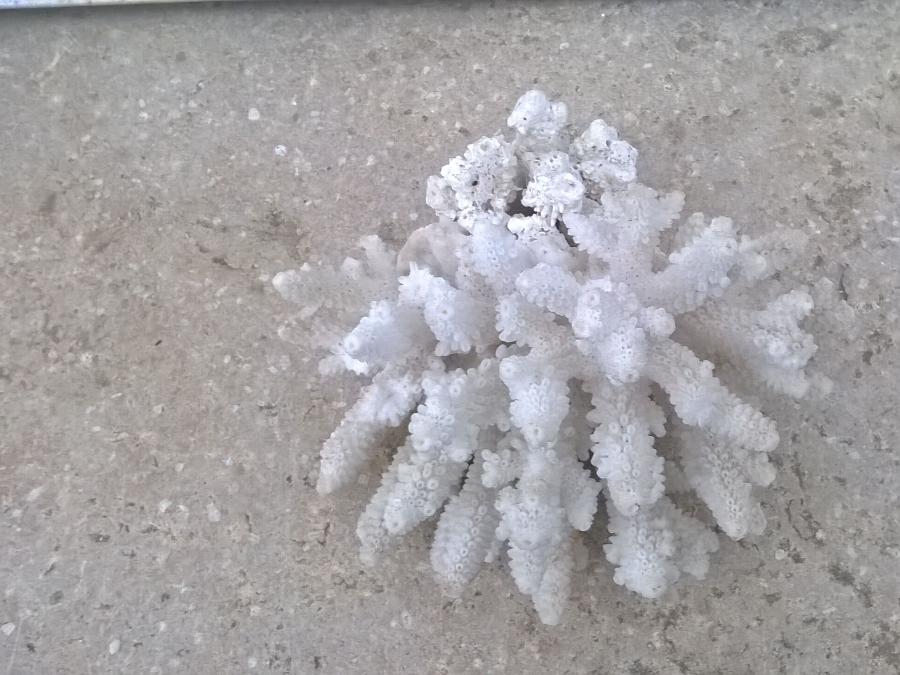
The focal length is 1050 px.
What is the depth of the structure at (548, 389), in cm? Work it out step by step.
Edge pixels: (359, 556), (767, 256)
True size ≈ 13.4 cm
Size in the image = sqrt((767 - 359)^2 + (556 - 256)^2) = 506 px
Distance from the camera = focal length * true size / size in the image = 1050 * 13.4 / 506 = 27.8 cm
